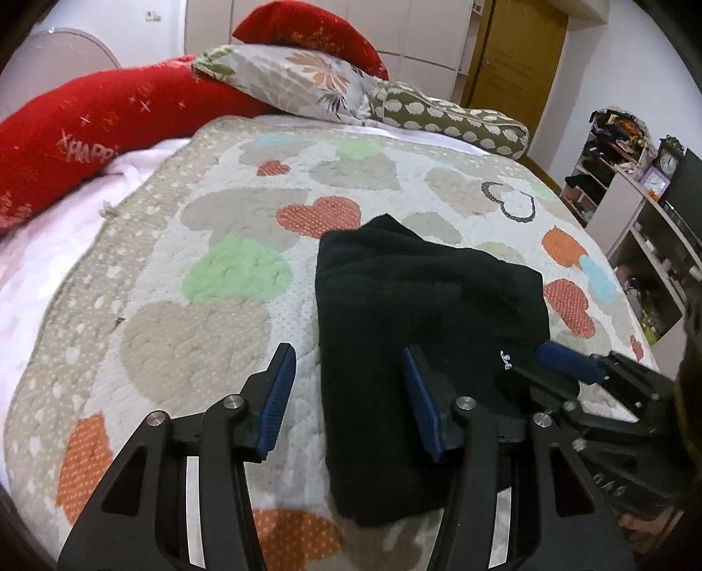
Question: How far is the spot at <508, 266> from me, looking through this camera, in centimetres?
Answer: Its depth is about 18.9 centimetres.

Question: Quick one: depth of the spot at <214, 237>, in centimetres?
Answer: I'd say 24.1 centimetres.

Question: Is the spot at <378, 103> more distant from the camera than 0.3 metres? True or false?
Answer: true

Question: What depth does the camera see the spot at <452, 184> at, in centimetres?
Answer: 36.9 centimetres, roughly.

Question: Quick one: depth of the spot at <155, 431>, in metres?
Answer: 0.058 metres from the camera.

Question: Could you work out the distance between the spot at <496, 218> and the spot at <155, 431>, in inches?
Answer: Around 16.1 inches.

